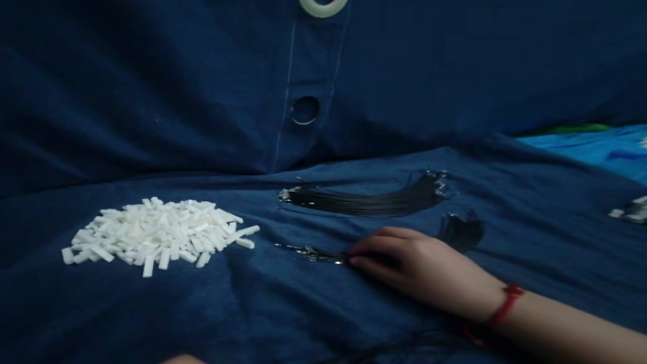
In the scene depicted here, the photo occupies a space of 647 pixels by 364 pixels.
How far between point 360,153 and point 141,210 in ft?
1.395

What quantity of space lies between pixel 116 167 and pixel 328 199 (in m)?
0.338

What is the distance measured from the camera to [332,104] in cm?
44.1

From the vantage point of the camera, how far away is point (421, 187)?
1.696 feet

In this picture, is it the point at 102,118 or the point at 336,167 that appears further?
the point at 336,167

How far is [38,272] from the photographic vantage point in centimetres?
19.5

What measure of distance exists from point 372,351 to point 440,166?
1.530ft

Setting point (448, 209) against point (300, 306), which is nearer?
point (300, 306)

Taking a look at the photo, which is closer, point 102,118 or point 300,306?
point 300,306

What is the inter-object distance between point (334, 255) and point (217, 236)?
0.461 ft

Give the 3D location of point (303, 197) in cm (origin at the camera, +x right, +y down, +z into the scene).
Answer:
(-3.3, 3.3, 43.1)

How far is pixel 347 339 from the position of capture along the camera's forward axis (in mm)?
213

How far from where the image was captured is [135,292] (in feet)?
0.670

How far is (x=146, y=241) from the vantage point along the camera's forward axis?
251 mm

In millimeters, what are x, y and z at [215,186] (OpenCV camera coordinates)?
(-175, 7, 407)

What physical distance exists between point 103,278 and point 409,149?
60.3 cm

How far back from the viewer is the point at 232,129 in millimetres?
378

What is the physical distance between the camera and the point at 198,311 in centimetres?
20.3

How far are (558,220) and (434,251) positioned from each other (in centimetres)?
28.1

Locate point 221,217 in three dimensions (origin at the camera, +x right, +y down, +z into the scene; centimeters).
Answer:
(-13.3, 6.2, 32.8)

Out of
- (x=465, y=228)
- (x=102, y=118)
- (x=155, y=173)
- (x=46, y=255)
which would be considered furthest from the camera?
(x=465, y=228)

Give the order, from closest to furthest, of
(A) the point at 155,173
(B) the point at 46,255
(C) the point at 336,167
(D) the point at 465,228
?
(B) the point at 46,255 → (A) the point at 155,173 → (D) the point at 465,228 → (C) the point at 336,167

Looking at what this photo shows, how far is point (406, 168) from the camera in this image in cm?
57.6
